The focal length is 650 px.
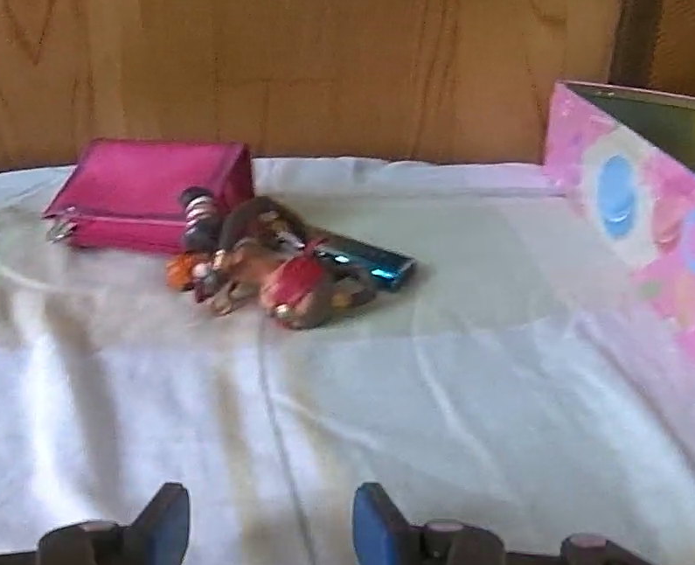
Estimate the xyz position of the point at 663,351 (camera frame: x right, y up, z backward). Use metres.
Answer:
(0.141, -0.027, -0.265)

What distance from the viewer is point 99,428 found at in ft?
0.671

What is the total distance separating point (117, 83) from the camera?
432mm

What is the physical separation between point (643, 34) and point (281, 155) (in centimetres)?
31.0

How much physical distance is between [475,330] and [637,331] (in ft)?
0.260

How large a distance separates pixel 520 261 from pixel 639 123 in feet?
0.773

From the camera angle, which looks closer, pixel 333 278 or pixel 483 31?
pixel 333 278

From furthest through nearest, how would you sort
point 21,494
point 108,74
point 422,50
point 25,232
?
point 422,50, point 108,74, point 25,232, point 21,494

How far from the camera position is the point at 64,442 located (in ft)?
0.640

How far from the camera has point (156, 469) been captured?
0.626 ft

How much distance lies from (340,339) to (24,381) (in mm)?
126

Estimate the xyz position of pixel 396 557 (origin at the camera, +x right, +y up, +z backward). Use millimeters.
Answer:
(9, -46, -103)

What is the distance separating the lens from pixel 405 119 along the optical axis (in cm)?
48.8

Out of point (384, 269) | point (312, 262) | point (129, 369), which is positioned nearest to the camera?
point (129, 369)

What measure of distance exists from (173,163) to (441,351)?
0.167 m

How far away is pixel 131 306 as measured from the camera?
0.280 metres

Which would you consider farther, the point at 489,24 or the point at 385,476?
the point at 489,24

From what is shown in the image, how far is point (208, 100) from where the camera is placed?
0.453m

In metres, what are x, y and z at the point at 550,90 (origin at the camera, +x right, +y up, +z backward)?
(0.164, 0.154, -0.490)

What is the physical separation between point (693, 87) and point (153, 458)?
51.6 cm

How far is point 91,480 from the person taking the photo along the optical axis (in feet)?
0.597

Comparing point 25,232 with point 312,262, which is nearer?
point 312,262

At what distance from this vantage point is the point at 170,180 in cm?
31.3
